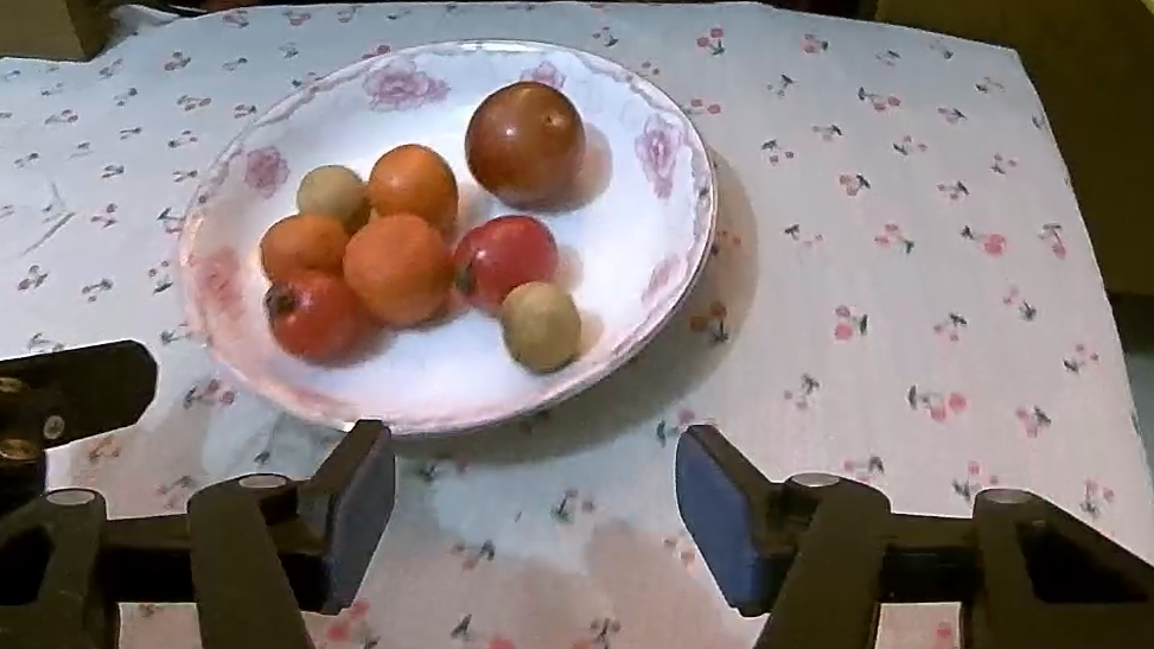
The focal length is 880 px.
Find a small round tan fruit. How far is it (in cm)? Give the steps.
Pixel: (536, 317)
Opposite edges: (504, 339), (578, 314)
Size in pixels = √((578 - 504)² + (339 - 314)²) = 78 px
Physical size ≈ 2.2 cm
Depth = focal length · physical size / size in pixels = 880 · 2.2 / 78 = 24.8 cm
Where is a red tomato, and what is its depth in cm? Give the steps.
Pixel: (504, 253)
Opposite edges: (456, 286), (550, 232)
Size in pixels = √((550 - 456)² + (286 - 232)²) = 108 px
Physical size ≈ 3.3 cm
Depth = focal length · physical size / size in pixels = 880 · 3.3 / 108 = 26.9 cm
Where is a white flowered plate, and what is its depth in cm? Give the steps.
Pixel: (636, 226)
Opposite edges: (184, 279), (712, 194)
Size in pixels = √((712 - 184)² + (279 - 194)²) = 535 px
Physical size ≈ 17.2 cm
Depth = focal length · physical size / size in pixels = 880 · 17.2 / 535 = 28.3 cm
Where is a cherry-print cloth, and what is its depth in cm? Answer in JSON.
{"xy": [899, 317], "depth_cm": 26.9}
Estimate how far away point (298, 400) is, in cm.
23.7
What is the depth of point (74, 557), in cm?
6.8
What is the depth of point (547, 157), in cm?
29.2
